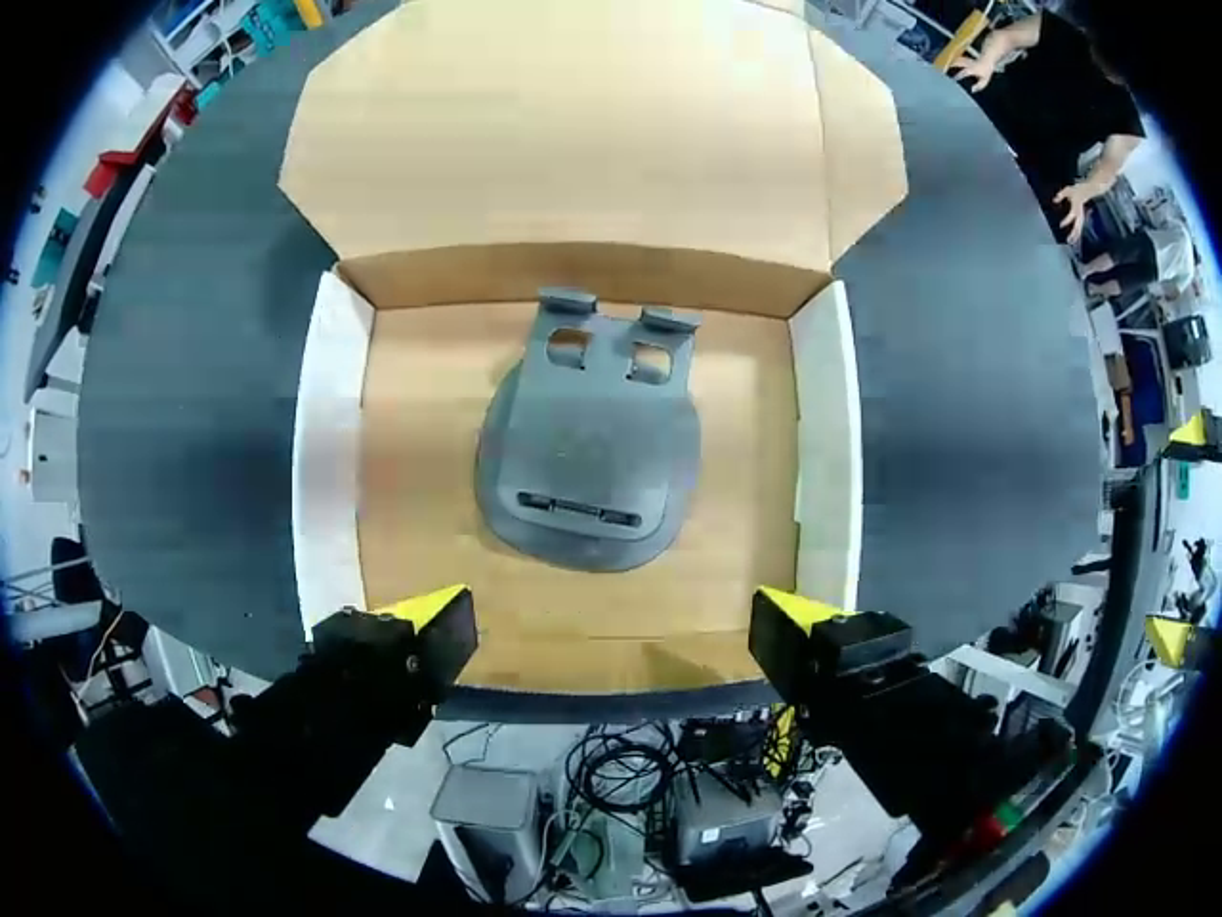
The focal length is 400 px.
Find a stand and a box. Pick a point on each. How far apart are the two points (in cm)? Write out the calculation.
Stand: pixel (587, 459), depth ~ 13.3 cm
Box: pixel (327, 459), depth ~ 13.2 cm
Offset in the image plane ~ 10.6 cm
Depth offset = 13.3 - 13.2 = 0.1 cm
Distance = sqrt(offset in the image plane**2 + depth offset**2) = sqrt(10.6**2 + 0.1**2) = 10.6 cm
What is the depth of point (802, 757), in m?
0.835
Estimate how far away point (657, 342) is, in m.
0.140
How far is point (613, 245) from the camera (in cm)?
12.2
